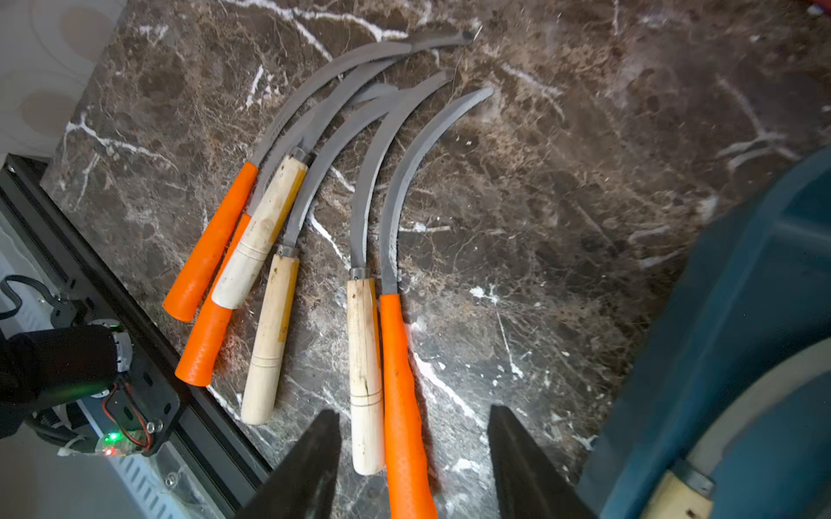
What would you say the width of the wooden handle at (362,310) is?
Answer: I'd put it at 2.3 centimetres.
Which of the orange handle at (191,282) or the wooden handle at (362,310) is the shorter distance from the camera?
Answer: That would be the wooden handle.
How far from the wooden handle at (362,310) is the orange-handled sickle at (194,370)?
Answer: Around 16.4 centimetres.
